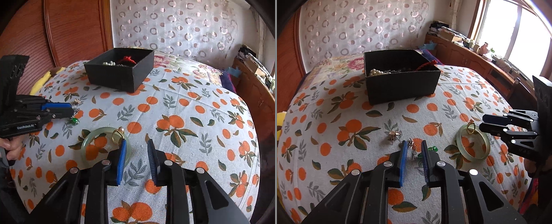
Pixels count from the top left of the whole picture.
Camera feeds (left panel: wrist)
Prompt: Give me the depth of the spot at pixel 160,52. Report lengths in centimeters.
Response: 117.6 centimeters or so.

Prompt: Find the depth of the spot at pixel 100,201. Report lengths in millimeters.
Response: 39 millimeters, roughly.

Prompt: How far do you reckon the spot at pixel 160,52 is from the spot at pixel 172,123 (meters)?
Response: Close to 1.340 meters.

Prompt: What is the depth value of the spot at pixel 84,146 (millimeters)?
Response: About 138 millimeters from the camera.

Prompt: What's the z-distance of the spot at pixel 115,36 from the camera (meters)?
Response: 1.780 meters, roughly.

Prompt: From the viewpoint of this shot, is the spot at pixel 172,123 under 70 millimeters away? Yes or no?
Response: No.

